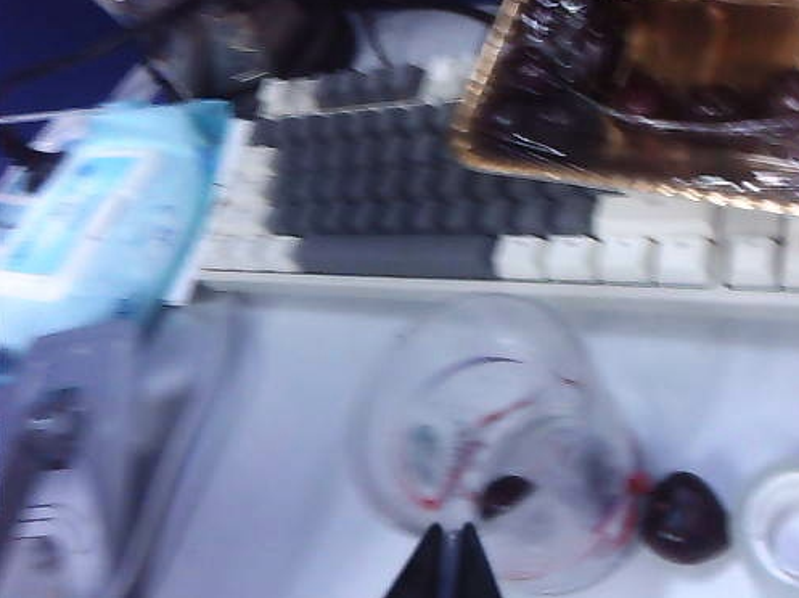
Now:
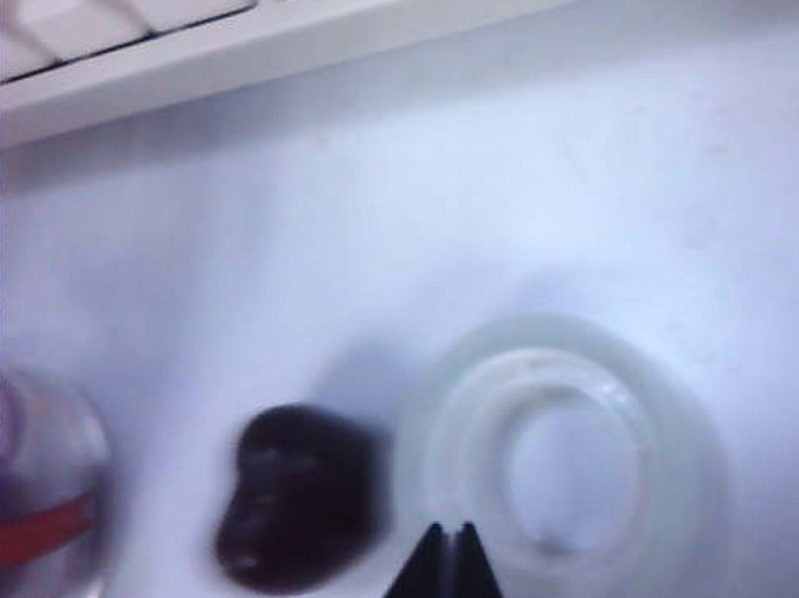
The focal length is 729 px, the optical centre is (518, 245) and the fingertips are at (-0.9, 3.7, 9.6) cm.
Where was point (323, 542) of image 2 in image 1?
[708, 540]
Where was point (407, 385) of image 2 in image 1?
[739, 476]
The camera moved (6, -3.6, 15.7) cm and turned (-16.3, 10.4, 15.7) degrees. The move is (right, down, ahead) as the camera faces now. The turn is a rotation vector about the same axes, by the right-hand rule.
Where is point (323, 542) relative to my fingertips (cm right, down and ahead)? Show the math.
Match in image 1: (708, 540)
Lens distortion: small
Corrected for the turn = (708, 540) rotated by (16.3, -10.4, -15.7) degrees = (604, 276)
Shift in x = 604 - 323 = 281 px
Pixels from centre = 604 - 518 = 86 px
Depth = (focal length × move right - pixels from centre × move ahead) / shift = (729 × 6 - 86 × 15.7) / 281 = (4374 - 1350.2) / 281 = 3023.8 / 281 = 10.8 cm
Right of the camera = (x - centre x) × depth / focal length = (323 - 518) × 10.8 / 729 = -2.9 cm
Down from the camera = (y - centre y) × depth / focal length = (542 - 245) × 10.8 / 729 = 4.4 cm
From the fingertips = (right, down, depth) - fingertips = (-2.9, 4.4, 10.8) - (-0.9, 3.7, 9.6) = (-2.0, 0.7, 1.2) cm
Is that point where the fingertips would close? maybe
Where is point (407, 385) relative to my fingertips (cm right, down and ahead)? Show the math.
Match in image 1: (739, 476)
Lens distortion: small
Corrected for the turn = (739, 476) rotated by (16.3, -10.4, -15.7) degrees = (618, 213)
Shift in x = 618 - 407 = 211 px
Pixels from centre = 618 - 518 = 100 px
Depth = (focal length × move right - pixels from centre × move ahead) / shift = (729 × 6 - 100 × 15.7) / 211 = (4374 - 1570) / 211 = 2804 / 211 = 13.3 cm
Right of the camera = (x - centre x) × depth / focal length = (407 - 518) × 13.3 / 729 = -2.0 cm
Down from the camera = (y - centre y) × depth / focal length = (385 - 245) × 13.3 / 729 = 2.6 cm
From the fingertips = (right, down, depth) - fingertips = (-2.0, 2.6, 13.3) - (-0.9, 3.7, 9.6) = (-1.1, -1.1, 3.7) cm
Is that point where the fingertips would close? no
